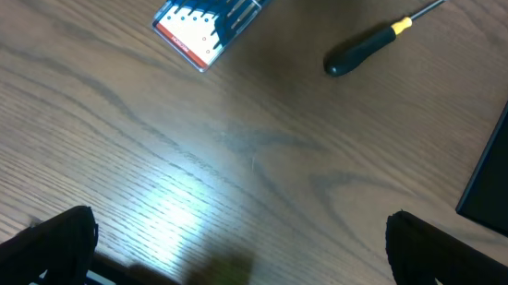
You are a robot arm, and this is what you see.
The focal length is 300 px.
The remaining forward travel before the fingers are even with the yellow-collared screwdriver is 8.4 inches.
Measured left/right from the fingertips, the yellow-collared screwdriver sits 3.8 inches right.
